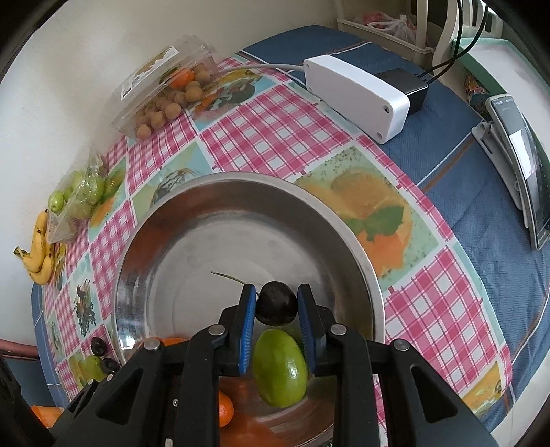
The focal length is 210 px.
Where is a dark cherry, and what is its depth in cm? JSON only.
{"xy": [277, 303], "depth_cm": 11.7}
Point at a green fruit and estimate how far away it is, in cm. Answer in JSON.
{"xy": [279, 368], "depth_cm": 10.8}
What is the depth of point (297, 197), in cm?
13.3
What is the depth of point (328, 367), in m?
0.066
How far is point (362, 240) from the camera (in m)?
0.146
